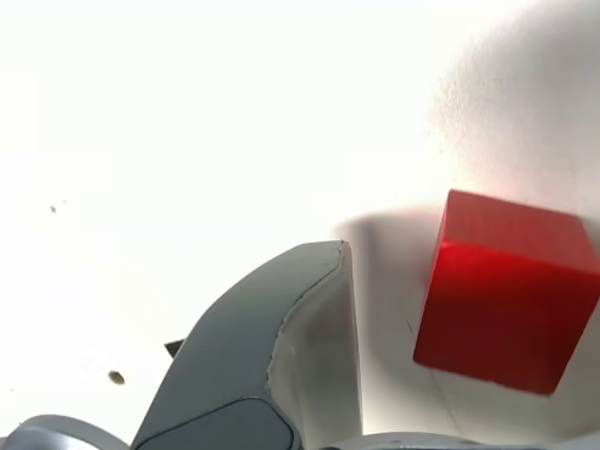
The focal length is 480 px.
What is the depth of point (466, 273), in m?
0.114
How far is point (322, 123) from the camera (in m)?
0.149
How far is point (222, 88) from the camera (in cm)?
15.2
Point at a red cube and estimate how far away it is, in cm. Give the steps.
Pixel: (517, 277)
Edges: (430, 277), (590, 312)
Size in the image = √((590 − 430)² + (312 − 277)²) = 164 px
Physical size ≈ 3.7 cm
Depth = focal length × physical size / size in the image = 480 × 3.7 / 164 = 10.8 cm
